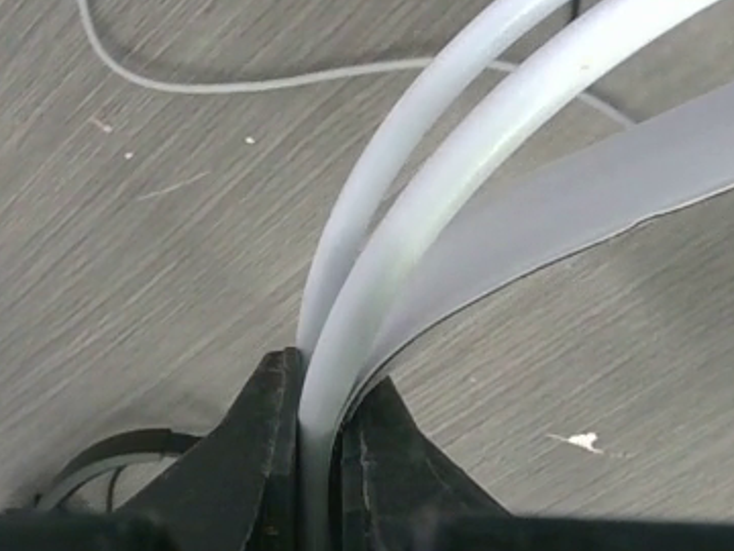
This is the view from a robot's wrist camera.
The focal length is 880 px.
Along the camera's viewing axis, the spot at pixel (25, 221) is 399mm out.
Along the camera's viewing axis, the spot at pixel (484, 323) is 371mm out.
Along the camera's viewing axis, the spot at pixel (235, 117) is 360mm out.
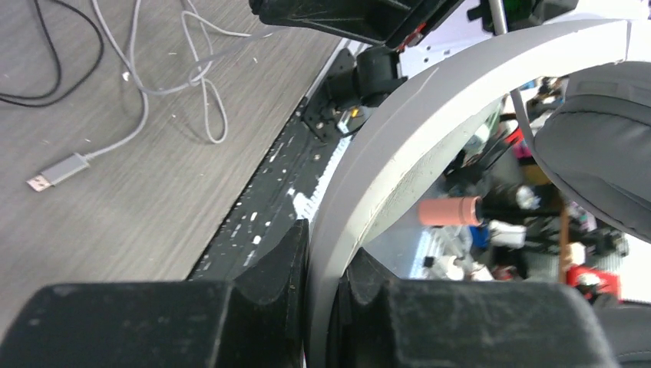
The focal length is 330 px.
Along the camera's viewing axis, the spot at pixel (186, 206) is 403mm out.
Along the camera's viewing axis, the spot at pixel (435, 120) is 80mm out.
Along the camera's viewing axis, the spot at pixel (324, 295) is 91mm out.
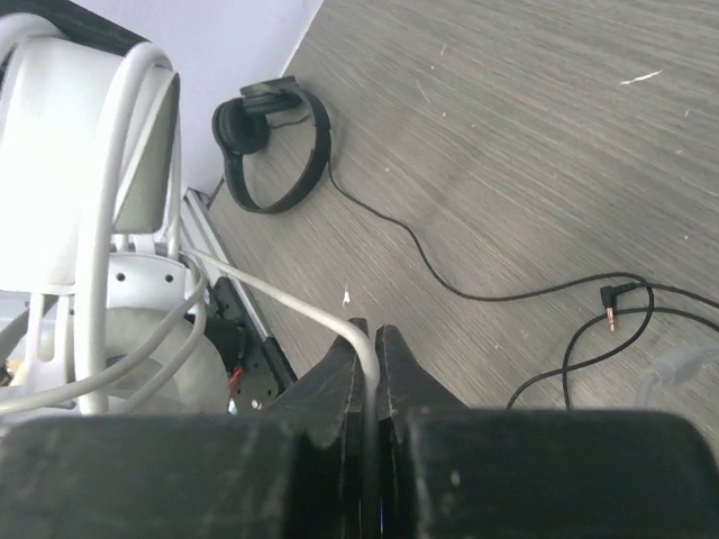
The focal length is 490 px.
Along the camera's viewing axis, the spot at pixel (680, 259) is 272mm out.
Along the camera's viewing axis, the spot at pixel (27, 179) is 147mm out.
Along the camera's viewing axis, the spot at pixel (697, 42) is 290mm out.
